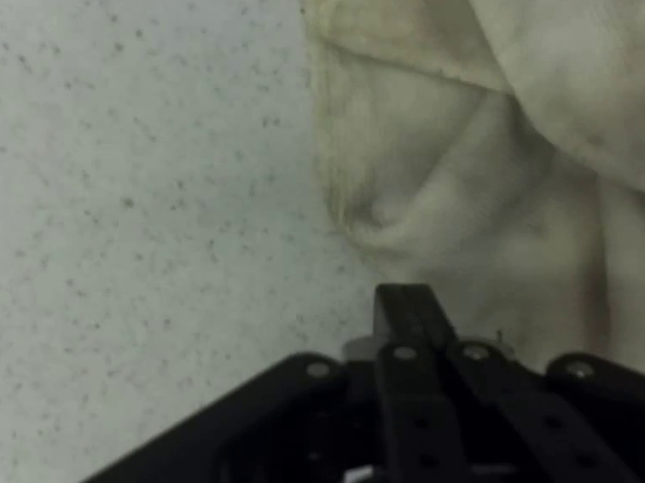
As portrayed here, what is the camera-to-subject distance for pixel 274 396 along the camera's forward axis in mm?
111

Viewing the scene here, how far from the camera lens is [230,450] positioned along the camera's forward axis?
3.82 inches

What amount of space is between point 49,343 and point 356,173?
4.30 inches

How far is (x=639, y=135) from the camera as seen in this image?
0.186 m

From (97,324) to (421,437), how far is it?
0.129 meters

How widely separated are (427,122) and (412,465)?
0.126 meters

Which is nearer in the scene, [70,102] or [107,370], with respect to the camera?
[70,102]

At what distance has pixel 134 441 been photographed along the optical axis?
0.685 ft

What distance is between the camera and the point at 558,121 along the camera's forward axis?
0.187 m

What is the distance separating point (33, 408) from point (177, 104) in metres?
0.108

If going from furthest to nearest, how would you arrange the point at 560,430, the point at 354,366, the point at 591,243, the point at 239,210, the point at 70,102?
the point at 591,243
the point at 239,210
the point at 70,102
the point at 354,366
the point at 560,430

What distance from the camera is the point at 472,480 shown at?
0.087m

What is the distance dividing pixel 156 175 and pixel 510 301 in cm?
12.6

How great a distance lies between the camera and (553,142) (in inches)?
7.50

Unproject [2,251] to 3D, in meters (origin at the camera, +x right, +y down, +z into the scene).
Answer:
(-0.094, 0.003, 0.177)

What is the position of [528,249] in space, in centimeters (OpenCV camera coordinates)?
(6.8, 0.3, 21.4)

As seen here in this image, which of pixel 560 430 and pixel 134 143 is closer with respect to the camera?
pixel 560 430

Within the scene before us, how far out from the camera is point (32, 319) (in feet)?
0.611

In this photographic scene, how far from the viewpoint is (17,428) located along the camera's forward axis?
197mm

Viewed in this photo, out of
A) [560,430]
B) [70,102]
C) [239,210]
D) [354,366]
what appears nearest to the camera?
[560,430]

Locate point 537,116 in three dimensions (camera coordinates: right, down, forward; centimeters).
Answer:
(6.2, -3.7, 18.7)

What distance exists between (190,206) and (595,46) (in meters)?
0.124

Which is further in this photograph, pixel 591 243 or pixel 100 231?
pixel 591 243
